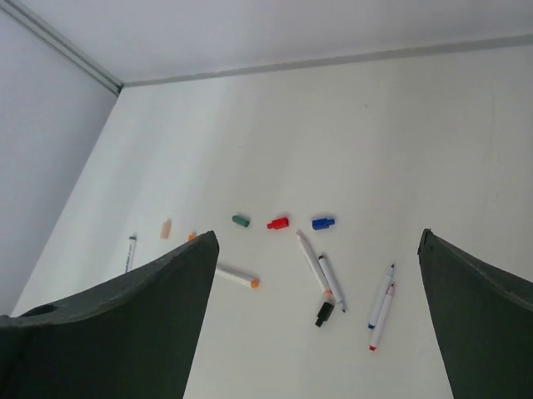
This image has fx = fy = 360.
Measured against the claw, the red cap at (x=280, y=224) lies left.
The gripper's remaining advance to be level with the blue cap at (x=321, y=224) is 8.9 inches.
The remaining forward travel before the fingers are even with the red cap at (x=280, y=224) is 9.5 inches.
